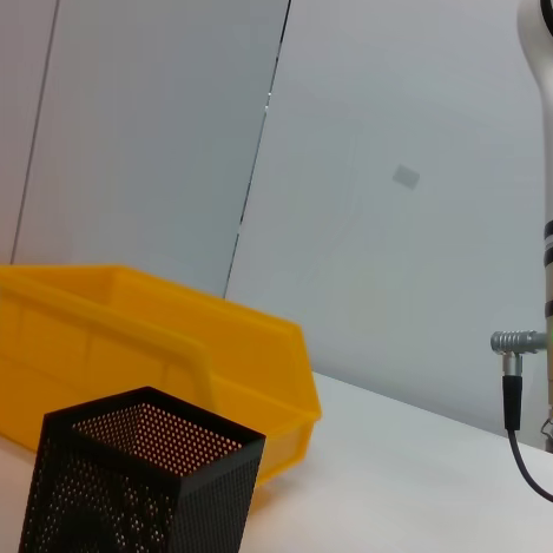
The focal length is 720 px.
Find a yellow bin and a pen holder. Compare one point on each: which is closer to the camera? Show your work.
Yellow bin: pixel (147, 354), depth ~ 45.1 cm
Pen holder: pixel (135, 481), depth ~ 28.5 cm
Compare the depths: 28.5 < 45.1
Answer: pen holder
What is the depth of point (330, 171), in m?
0.913
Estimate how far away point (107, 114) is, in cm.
64.0
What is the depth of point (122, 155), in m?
0.676
